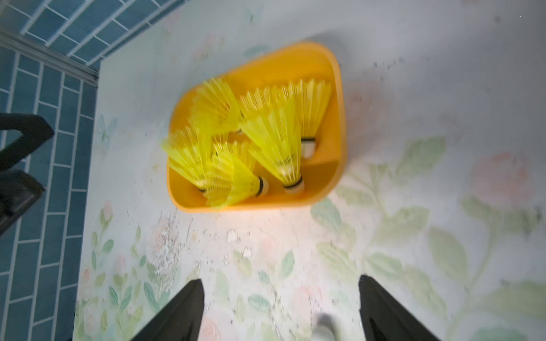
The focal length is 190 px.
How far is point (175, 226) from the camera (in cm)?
35.9
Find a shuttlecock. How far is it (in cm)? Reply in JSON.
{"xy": [272, 129], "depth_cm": 19.6}
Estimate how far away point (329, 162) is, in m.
0.245
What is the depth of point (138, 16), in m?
0.468
